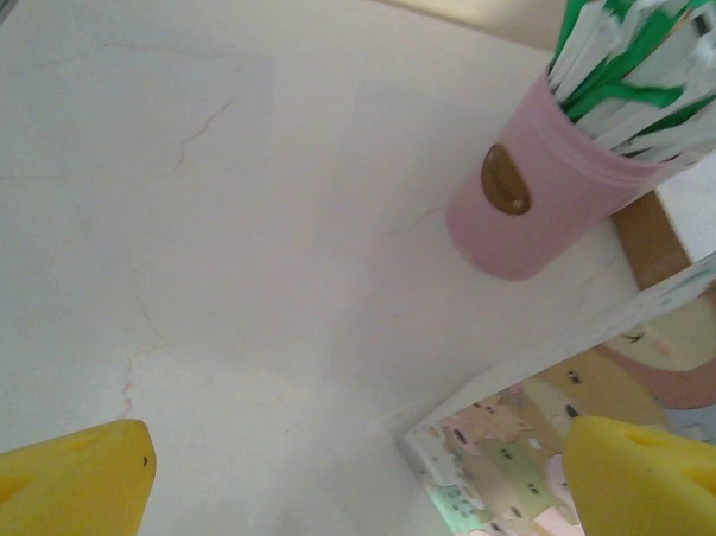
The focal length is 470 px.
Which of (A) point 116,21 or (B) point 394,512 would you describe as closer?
(B) point 394,512

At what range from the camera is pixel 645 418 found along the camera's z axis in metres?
0.135

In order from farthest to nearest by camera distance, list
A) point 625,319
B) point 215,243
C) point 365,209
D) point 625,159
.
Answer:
1. point 365,209
2. point 215,243
3. point 625,159
4. point 625,319

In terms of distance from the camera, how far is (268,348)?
32.7 centimetres

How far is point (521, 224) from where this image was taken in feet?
1.127

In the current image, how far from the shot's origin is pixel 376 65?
19.60 inches

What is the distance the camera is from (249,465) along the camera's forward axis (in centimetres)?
29.0

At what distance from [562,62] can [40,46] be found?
424mm

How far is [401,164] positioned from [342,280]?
0.141 meters

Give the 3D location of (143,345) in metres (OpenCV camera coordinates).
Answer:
(-0.143, 0.052, 0.307)

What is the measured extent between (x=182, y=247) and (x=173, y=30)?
0.245 metres

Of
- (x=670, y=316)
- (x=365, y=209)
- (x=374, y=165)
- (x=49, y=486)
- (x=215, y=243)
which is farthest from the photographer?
(x=374, y=165)

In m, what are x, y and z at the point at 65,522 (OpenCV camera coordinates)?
(-0.043, 0.038, 0.067)

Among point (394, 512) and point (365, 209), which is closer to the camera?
point (394, 512)

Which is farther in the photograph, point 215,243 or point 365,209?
point 365,209

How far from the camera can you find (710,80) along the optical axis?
0.221 metres

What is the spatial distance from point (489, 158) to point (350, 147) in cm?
13.7

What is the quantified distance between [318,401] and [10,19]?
43.0cm

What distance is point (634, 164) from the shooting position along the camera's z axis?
0.277 meters

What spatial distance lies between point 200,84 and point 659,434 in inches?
17.43

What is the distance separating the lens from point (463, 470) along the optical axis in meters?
0.254

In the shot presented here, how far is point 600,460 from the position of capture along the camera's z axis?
0.269 ft

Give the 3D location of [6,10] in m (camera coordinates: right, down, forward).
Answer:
(-0.324, -0.238, 0.423)
